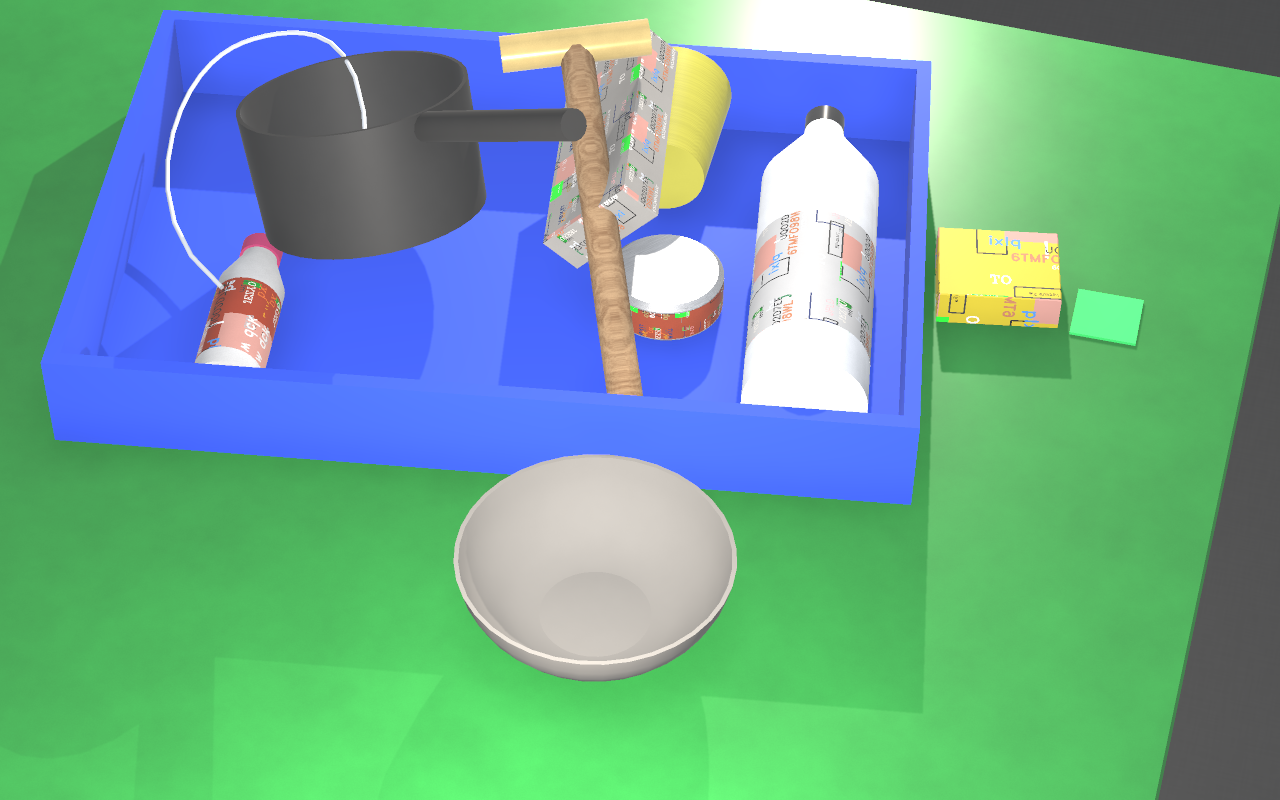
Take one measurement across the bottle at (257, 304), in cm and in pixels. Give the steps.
Physical size ≈ 4.8 cm
Endpoints: (215, 293), (280, 311)
Size in the image = √((280 − 215)² + (311 − 293)²) = 67 px
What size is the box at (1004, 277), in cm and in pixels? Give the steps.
Physical size ≈ 9.1 cm
Endpoints: (935, 274), (1060, 281)
Size in the image = √((1060 − 935)² + (281 − 274)²) = 125 px
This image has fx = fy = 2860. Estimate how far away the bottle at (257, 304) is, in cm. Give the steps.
Distance = focal length × physical size / size in the image = 2860 × 4.8 / 67 = 204.9 cm
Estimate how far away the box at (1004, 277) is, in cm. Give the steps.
Distance = focal length × physical size / size in the image = 2860 × 9.1 / 125 = 208.2 cm
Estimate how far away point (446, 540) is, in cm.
194.7
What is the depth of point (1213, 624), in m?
3.03
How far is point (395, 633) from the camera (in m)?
1.89
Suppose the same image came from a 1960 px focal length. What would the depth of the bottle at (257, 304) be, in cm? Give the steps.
Distance = focal length × physical size / size in the image = 1960 × 4.8 / 67 = 140.4 cm
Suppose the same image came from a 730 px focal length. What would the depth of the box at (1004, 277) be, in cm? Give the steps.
Distance = focal length × physical size / size in the image = 730 × 9.1 / 125 = 53.1 cm
